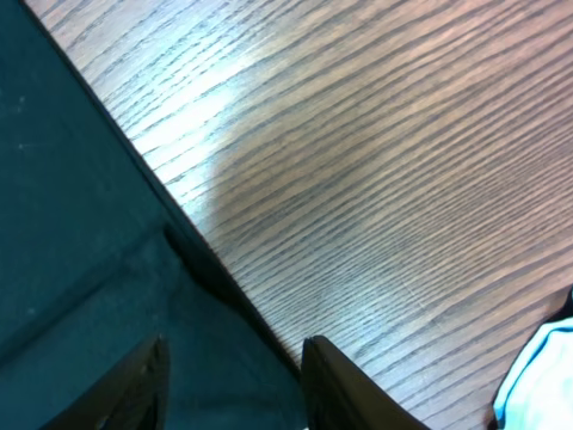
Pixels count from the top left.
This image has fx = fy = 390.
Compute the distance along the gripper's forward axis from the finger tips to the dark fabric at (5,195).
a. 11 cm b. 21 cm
a. 11 cm
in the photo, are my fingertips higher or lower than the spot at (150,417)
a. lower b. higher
b. higher
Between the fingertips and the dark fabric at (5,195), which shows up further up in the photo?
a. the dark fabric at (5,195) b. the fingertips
a. the dark fabric at (5,195)
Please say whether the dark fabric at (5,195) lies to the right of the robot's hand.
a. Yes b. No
b. No
